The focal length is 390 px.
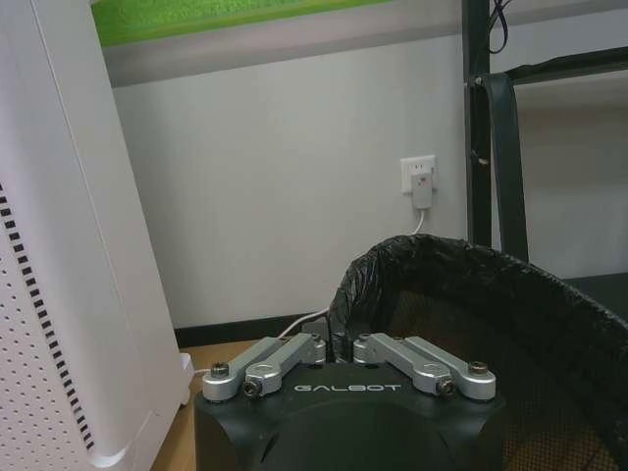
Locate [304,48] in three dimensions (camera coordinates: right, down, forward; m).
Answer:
(-0.022, -0.434, 0.854)

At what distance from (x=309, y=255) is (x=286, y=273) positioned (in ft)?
0.259

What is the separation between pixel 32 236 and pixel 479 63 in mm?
785

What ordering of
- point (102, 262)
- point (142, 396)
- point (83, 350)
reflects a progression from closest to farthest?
point (83, 350) < point (102, 262) < point (142, 396)

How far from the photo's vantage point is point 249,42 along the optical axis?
0.851 metres

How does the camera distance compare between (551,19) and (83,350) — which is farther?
(551,19)

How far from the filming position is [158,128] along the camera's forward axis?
90.6cm

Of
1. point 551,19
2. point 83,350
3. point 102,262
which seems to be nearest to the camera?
point 83,350

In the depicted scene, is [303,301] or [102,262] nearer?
[102,262]

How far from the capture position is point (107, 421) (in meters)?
0.523

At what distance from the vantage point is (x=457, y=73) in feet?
2.841

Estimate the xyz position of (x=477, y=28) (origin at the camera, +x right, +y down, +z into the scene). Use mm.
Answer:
(309, -407, 723)

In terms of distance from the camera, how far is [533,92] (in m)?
0.876

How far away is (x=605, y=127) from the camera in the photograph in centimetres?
89.6

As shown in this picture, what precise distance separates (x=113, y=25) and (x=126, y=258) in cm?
57.1

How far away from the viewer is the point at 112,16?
83.6cm

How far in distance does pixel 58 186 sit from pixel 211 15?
56.8 cm

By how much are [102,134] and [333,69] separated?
0.511 metres

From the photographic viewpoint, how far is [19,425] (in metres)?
0.494

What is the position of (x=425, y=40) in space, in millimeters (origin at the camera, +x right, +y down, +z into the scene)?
(246, -449, 846)

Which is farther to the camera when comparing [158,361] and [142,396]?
[158,361]

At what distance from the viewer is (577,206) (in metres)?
0.952

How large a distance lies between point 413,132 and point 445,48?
7.57 inches
